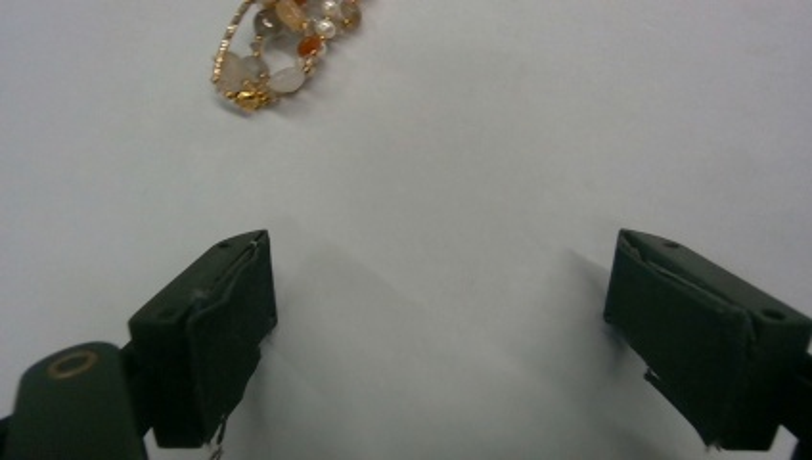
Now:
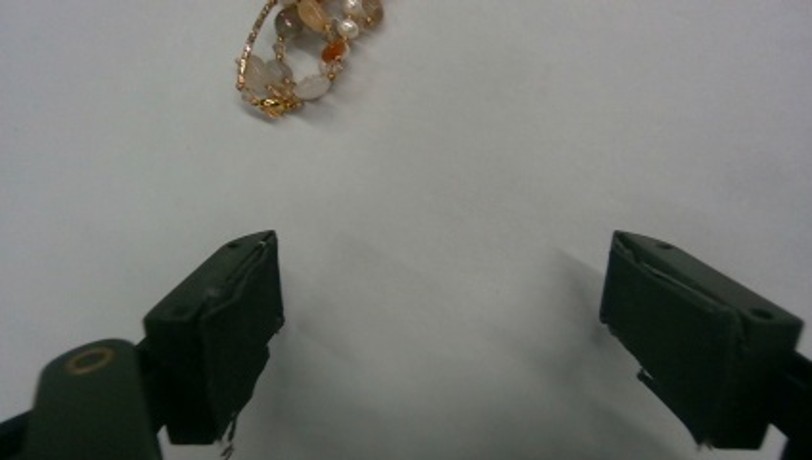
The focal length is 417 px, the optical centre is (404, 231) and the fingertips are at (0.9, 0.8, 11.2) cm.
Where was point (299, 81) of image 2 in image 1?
[274, 73]
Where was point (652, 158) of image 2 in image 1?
[628, 152]
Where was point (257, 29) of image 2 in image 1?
[235, 26]
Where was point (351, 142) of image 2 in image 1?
[325, 135]
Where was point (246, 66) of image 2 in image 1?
[222, 61]
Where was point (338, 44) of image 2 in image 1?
[313, 39]
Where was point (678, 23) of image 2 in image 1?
[647, 31]
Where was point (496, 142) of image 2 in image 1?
[472, 136]
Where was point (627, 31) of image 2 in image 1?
[597, 36]
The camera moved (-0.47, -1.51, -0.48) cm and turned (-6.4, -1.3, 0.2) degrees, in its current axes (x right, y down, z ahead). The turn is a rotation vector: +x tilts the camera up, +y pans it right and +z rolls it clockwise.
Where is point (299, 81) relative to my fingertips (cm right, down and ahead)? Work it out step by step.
Same point in image 1: (274, 73)
Lens distortion: small
With the camera's turn undone = (274, 73) rotated by (6.4, 1.3, -0.2) degrees = (277, 19)
Parallax in y = 19 - 81 = -62 px
Pixels from centre = 19 - 231 = -212 px
Depth = (focal length * move down - pixels from centre * move ahead) / parallax = (417 * (-1.51) - (-212) * (-0.48)) / (-62) = (-629.67 - 101.76) / (-62) = -731.43 / (-62) = 11.8 cm
Right of the camera = (x - centre x) * depth / focal length = (299 - 404) * 11.8 / 417 = -3.0 cm
Down from the camera = (y - centre y) * depth / focal length = (81 - 231) * 11.8 / 417 = -4.2 cm
From the fingertips = (right, down, depth) - fingertips = (-3.0, -4.2, 11.8) - (0.9, 0.8, 11.2) = (-3.9, -5.0, 0.6) cm
If I closed now, would that point be between the fingertips? no
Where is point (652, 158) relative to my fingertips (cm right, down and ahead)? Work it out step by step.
Same point in image 1: (628, 152)
Lens distortion: small
With the camera's turn undone = (628, 152) rotated by (6.4, 1.3, -0.2) degrees = (647, 100)
Parallax in y = 100 - 158 = -58 px
Pixels from centre = 100 - 231 = -131 px
Depth = (focal length * move down - pixels from centre * move ahead) / parallax = (417 * (-1.51) - (-131) * (-0.48)) / (-58) = (-629.67 - 62.88) / (-58) = -692.55 / (-58) = 11.9 cm
Right of the camera = (x - centre x) * depth / focal length = (652 - 404) * 11.9 / 417 = 7.1 cm
Down from the camera = (y - centre y) * depth / focal length = (158 - 231) * 11.9 / 417 = -2.1 cm
From the fingertips = (right, down, depth) - fingertips = (7.1, -2.1, 11.9) - (0.9, 0.8, 11.2) = (6.2, -2.9, 0.7) cm
If I closed now, would that point be between the fingertips? no
